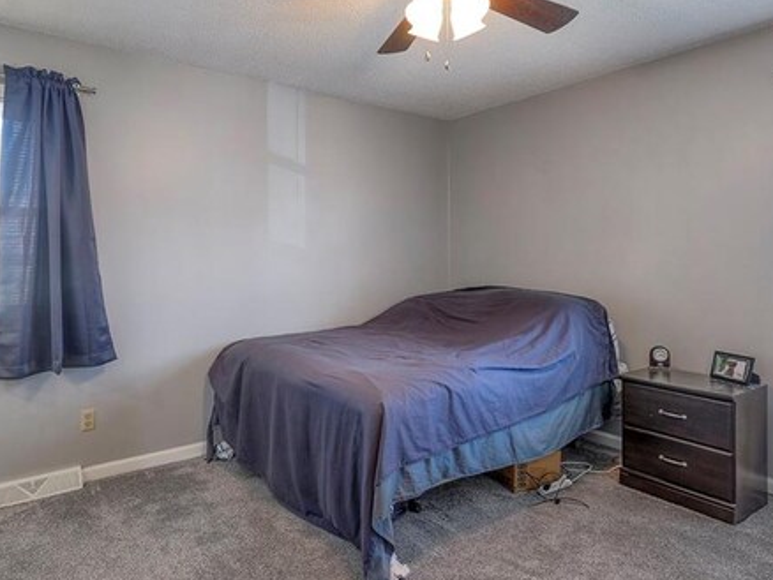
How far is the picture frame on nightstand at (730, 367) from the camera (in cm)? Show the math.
Opposite edges: (709, 370), (758, 380)
Actual span ~ 25.5 cm
Apparent span = sqrt((758 - 709)**2 + (380 - 370)**2) = 50 px
Focal length ~ 520 px
Depth = focal length * actual span / apparent span = 520 * 25.5 / 50 = 265.2 cm
